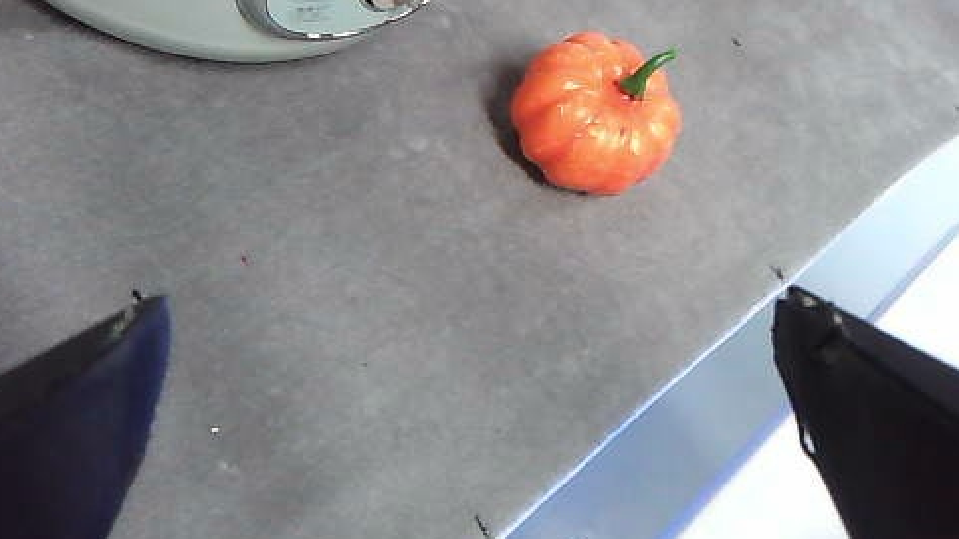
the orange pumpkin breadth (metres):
0.083
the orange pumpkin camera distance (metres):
0.429
